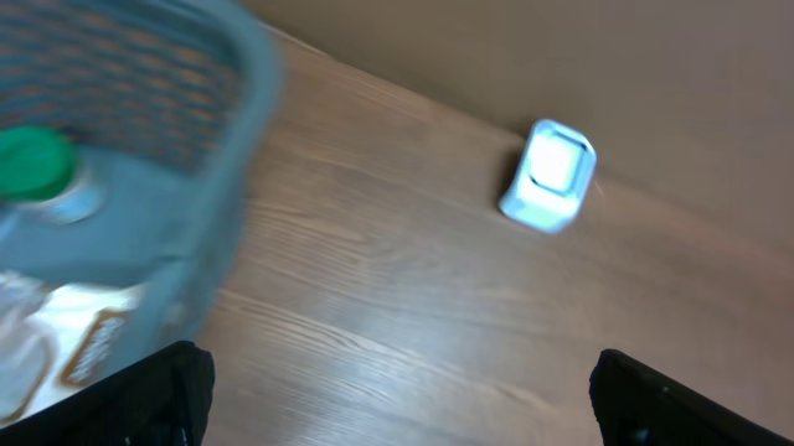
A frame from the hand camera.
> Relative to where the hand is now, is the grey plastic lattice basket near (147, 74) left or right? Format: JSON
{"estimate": "left"}
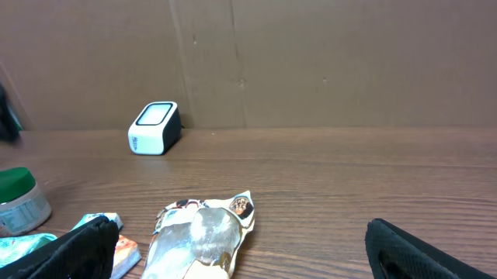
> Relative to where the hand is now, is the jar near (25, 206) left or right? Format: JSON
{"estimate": "left"}
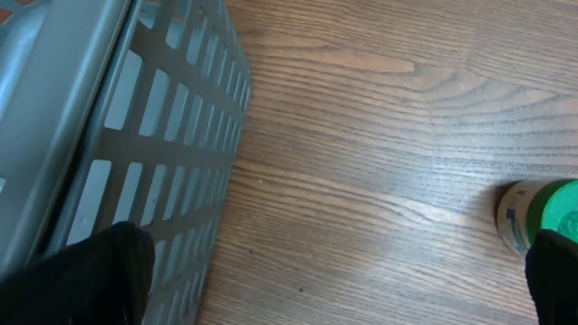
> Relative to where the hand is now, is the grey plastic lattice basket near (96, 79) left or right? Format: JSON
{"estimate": "left"}
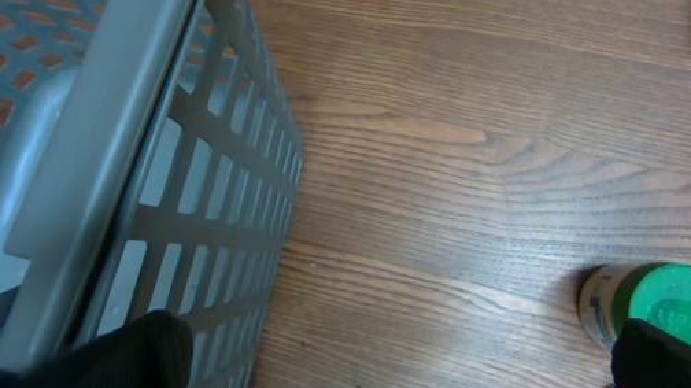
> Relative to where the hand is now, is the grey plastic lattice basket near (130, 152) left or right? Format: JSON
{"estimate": "left"}
